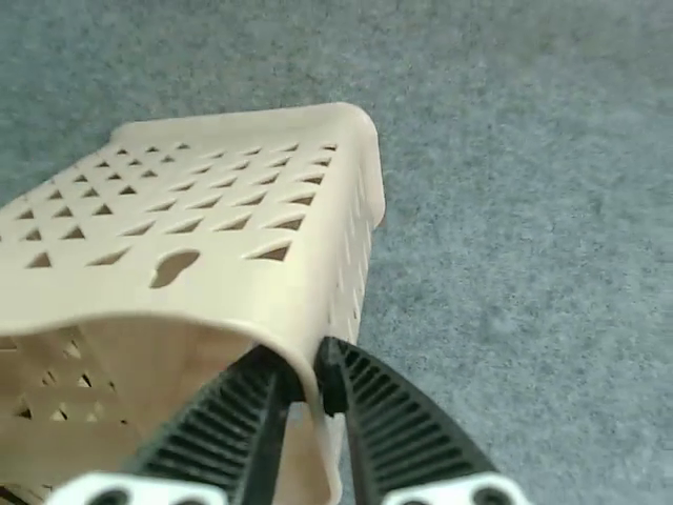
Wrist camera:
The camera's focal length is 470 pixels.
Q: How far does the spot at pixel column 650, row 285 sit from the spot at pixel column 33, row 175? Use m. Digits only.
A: 0.394
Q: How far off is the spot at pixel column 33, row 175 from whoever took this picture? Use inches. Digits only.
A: 11.6
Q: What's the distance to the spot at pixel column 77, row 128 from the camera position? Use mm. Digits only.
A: 309
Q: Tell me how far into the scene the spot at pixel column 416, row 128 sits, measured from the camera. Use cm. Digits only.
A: 33.3
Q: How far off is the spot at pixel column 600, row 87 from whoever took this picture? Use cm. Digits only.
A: 36.2
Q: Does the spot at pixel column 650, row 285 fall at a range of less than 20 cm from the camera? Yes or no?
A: No.
